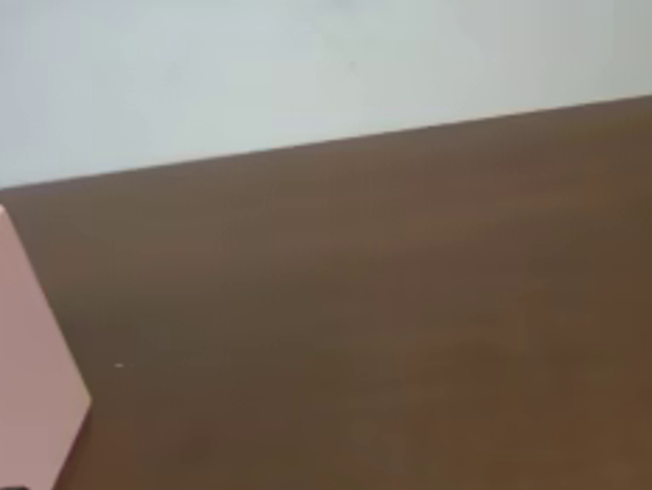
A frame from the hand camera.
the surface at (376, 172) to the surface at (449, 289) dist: 15 cm.
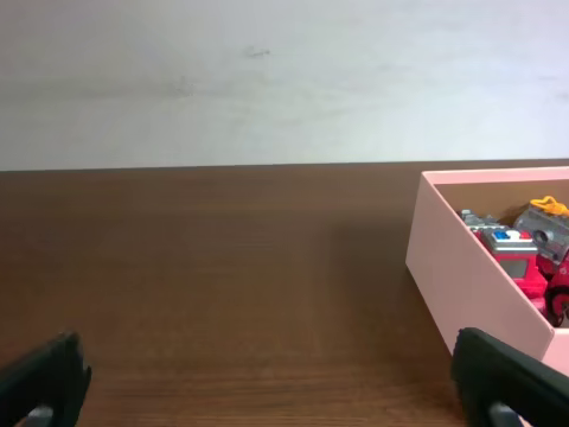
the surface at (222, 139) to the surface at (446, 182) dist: 37 cm.
